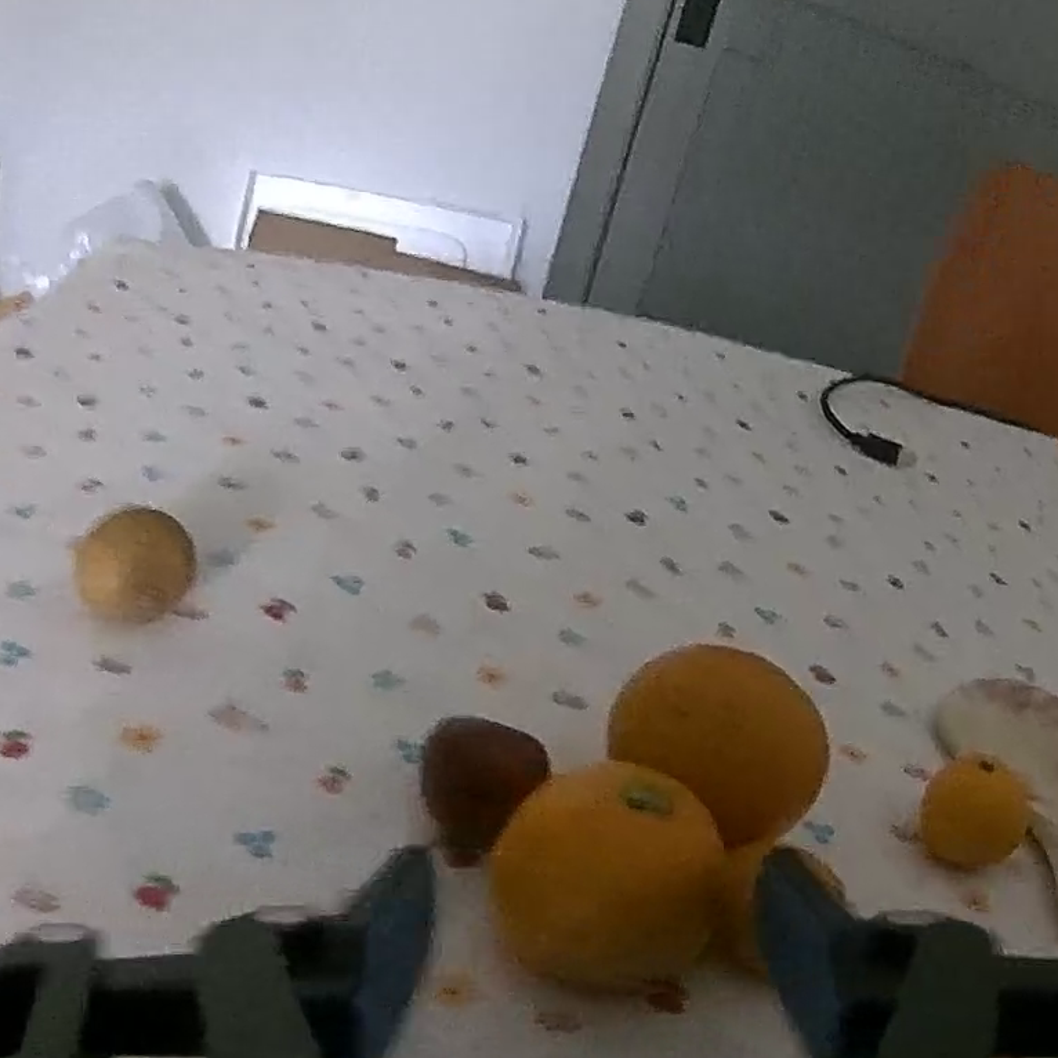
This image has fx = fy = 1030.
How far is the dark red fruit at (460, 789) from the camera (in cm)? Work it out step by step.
True size ≈ 2.3 cm
Opposite edges: (433, 824), (511, 727)
Size in pixels = √((511 − 433)² + (824 − 727)²) = 124 px
Depth = focal length × true size / size in pixels = 1030 × 2.3 / 124 = 19.1 cm
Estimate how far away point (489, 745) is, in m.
0.185
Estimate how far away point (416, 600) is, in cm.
25.2
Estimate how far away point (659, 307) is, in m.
1.693
